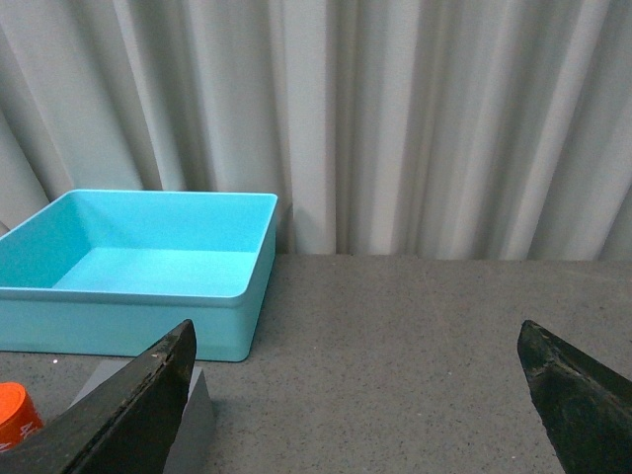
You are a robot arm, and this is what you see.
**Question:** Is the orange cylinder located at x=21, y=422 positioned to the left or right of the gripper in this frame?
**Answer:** Left, as far as I can tell.

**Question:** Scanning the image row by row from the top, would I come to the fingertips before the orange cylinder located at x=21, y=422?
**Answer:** Yes.

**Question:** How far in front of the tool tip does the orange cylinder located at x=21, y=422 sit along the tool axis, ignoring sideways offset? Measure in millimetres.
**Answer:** Estimated 112 mm.

